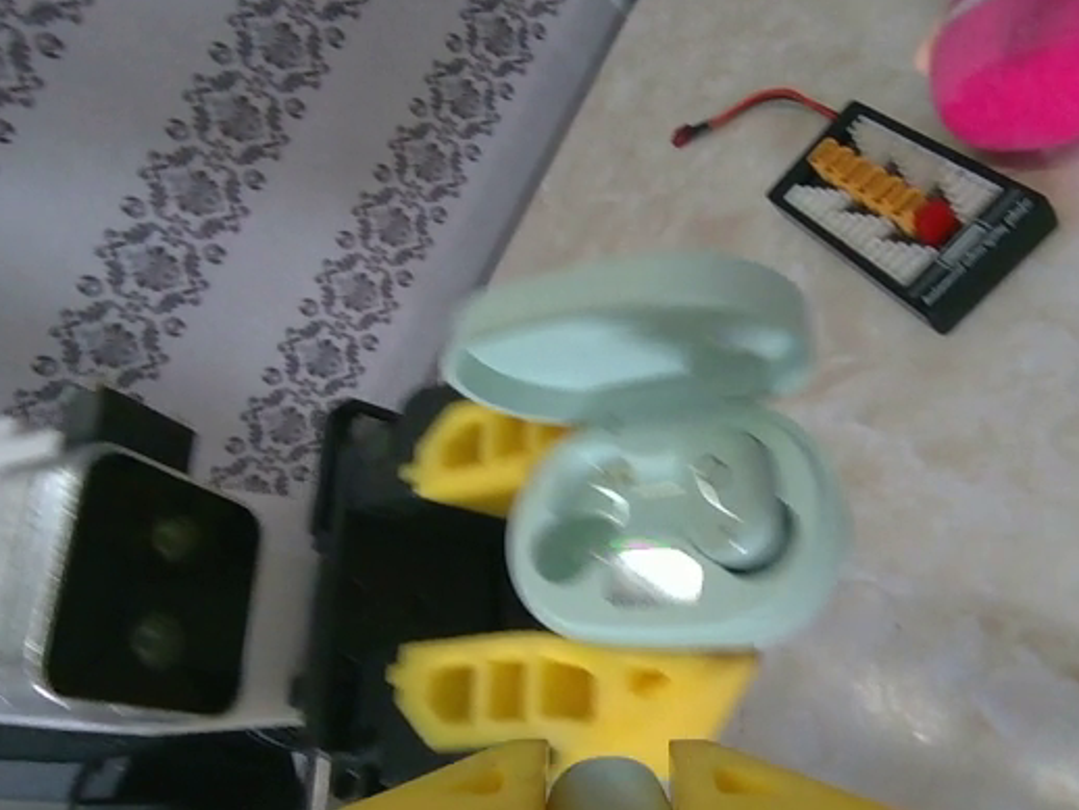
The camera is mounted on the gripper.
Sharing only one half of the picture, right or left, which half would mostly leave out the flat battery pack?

Left

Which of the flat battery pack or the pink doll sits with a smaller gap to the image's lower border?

The flat battery pack

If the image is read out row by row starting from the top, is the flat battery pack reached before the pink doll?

No

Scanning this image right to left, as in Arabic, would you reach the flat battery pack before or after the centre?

Before

